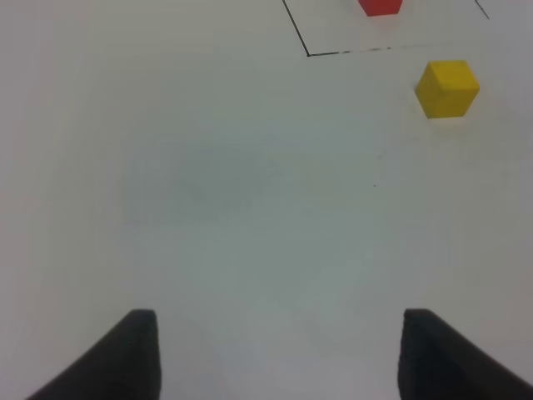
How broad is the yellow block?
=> about 6 cm
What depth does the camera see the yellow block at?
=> about 46 cm
